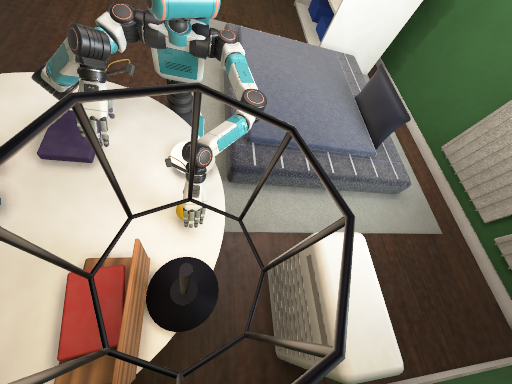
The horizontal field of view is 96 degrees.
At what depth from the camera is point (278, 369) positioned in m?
1.330

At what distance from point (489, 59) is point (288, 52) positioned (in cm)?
187.5

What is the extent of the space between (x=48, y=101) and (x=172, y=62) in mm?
518

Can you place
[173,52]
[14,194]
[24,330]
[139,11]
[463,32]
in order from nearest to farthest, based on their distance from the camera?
1. [24,330]
2. [14,194]
3. [139,11]
4. [173,52]
5. [463,32]

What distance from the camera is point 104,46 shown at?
0.581 m

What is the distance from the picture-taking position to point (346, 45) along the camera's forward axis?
286.0cm

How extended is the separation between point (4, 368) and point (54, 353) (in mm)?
98

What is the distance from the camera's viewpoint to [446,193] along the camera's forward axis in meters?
2.444

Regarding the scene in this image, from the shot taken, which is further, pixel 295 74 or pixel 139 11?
pixel 295 74

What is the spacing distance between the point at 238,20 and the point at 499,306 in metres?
4.100

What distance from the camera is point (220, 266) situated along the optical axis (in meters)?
1.509

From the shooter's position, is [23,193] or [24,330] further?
[23,193]

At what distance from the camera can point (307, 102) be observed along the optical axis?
2.133 m

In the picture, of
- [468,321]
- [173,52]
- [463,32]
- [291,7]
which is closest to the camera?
[173,52]

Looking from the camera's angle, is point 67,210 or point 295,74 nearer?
point 67,210

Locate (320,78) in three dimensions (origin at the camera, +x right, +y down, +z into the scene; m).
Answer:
(0.664, -1.169, 2.386)

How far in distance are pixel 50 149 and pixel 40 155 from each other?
3.5 centimetres

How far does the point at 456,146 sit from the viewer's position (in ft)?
7.726

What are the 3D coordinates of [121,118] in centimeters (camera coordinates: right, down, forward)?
(-57.3, -31.3, 98.7)

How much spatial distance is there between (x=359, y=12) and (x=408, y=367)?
3.300m

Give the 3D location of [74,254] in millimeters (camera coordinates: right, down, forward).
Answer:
(-557, 192, 711)

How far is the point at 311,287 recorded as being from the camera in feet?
3.292

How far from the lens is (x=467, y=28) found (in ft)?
7.729
